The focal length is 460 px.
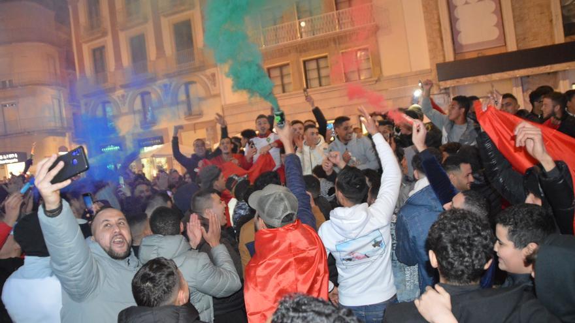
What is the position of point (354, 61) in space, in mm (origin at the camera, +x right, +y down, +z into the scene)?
(2777, -4173, 19203)

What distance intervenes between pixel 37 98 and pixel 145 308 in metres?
31.5

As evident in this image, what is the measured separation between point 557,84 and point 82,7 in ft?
81.0

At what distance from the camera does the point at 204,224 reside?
4.27 m

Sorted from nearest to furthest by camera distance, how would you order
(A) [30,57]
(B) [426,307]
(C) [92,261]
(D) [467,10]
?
(B) [426,307] < (C) [92,261] < (D) [467,10] < (A) [30,57]

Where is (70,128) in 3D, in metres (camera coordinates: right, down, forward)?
(-14.51, -2.19, 31.02)

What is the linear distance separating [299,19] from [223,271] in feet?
58.9

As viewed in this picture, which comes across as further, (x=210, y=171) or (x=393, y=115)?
(x=393, y=115)

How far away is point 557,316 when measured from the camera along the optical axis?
87.7 inches

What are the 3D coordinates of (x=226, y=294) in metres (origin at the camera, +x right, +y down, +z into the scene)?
(-0.46, 1.00, 3.46)

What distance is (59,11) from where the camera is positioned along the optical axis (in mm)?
28641

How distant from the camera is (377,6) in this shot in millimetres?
18094

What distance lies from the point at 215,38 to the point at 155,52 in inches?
274

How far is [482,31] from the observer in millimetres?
16578

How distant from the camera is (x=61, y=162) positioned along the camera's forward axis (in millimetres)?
2771

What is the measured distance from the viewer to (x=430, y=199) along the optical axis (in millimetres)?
3574

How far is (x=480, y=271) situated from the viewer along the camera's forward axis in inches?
89.6

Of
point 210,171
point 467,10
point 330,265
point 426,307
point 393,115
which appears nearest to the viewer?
point 426,307

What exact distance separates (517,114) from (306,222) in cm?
493

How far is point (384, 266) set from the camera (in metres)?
3.49

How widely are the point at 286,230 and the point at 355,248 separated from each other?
599 millimetres

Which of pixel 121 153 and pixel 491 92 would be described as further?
pixel 121 153

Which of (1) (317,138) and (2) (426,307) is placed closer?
(2) (426,307)
